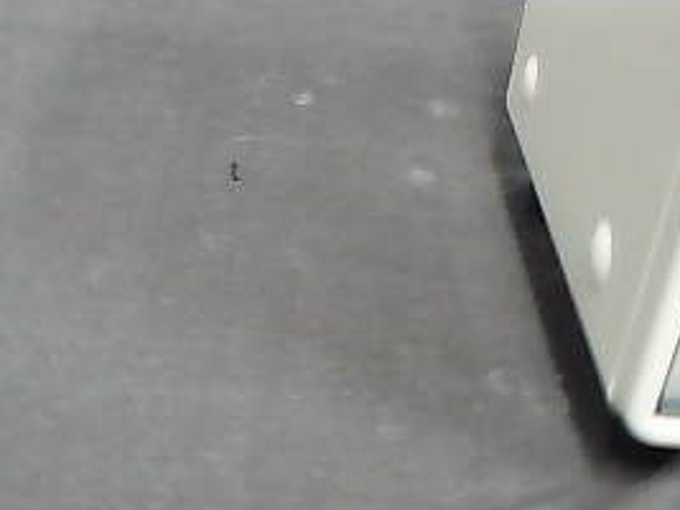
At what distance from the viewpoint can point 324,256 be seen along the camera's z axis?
406 millimetres

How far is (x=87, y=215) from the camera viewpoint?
0.411m

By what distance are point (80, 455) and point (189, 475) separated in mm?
30

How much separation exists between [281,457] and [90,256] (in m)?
0.118

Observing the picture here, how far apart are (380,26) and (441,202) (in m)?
0.190

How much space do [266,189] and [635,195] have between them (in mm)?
181

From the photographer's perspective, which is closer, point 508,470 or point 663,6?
point 663,6

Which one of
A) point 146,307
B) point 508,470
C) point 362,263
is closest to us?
point 508,470

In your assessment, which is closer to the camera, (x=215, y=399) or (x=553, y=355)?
(x=215, y=399)

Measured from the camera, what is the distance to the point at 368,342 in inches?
14.25

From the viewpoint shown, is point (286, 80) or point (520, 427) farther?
point (286, 80)

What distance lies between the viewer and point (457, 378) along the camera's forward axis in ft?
1.151

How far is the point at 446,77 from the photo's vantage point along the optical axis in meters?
0.562

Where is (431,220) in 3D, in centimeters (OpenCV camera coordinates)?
(3.5, -1.3, 43.8)

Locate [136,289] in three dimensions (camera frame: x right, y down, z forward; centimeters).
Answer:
(-6.6, 1.1, 37.3)

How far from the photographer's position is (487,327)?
0.377 meters

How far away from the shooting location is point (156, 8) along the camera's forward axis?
601 millimetres

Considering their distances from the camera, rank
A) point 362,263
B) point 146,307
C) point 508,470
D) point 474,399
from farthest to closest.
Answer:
point 362,263 → point 146,307 → point 474,399 → point 508,470

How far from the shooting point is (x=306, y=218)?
0.429 metres

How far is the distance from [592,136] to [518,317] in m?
0.073

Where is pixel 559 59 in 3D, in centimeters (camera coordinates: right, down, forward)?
(7.1, -6.3, 38.3)

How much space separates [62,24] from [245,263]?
234 millimetres

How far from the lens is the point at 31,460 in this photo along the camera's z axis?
298mm
